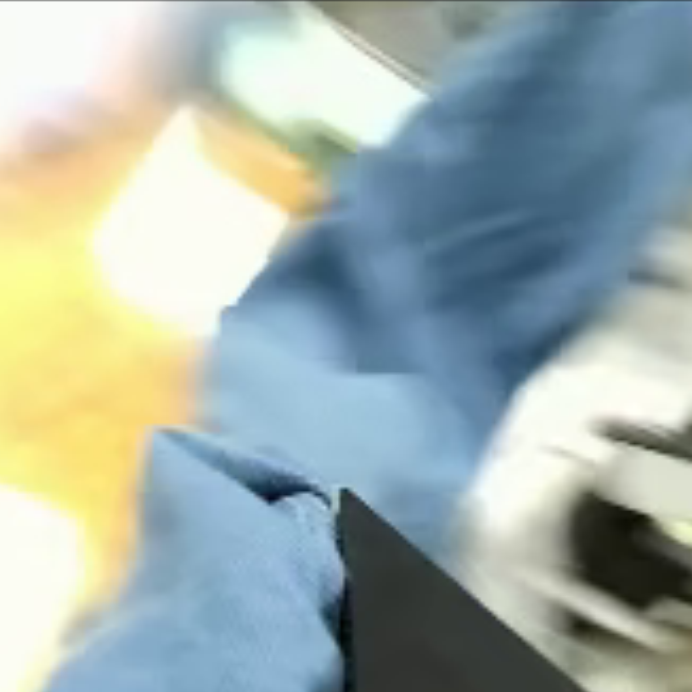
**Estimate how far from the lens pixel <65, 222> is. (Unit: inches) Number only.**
32.6

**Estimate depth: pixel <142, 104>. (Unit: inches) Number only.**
37.5

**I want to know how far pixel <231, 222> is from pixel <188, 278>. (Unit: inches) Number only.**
3.4

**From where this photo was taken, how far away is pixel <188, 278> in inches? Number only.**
33.2

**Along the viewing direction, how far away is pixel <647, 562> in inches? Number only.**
30.0

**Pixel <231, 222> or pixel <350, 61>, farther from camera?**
pixel <350, 61>

